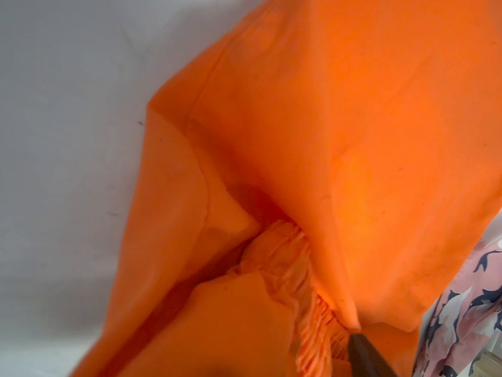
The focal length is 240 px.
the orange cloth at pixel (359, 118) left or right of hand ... right
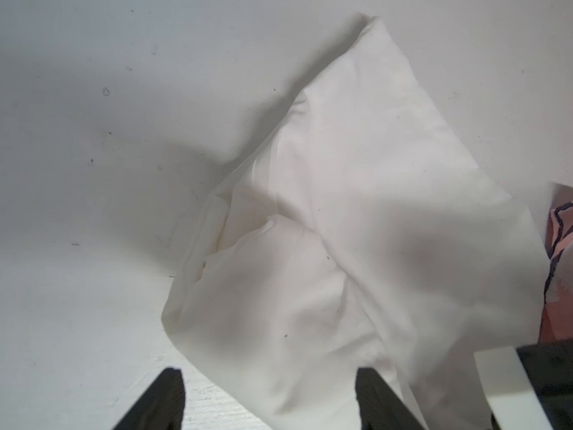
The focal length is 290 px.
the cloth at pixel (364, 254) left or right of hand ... right
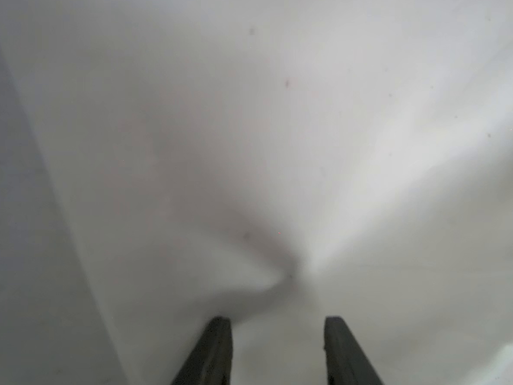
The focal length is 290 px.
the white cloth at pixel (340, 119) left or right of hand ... right
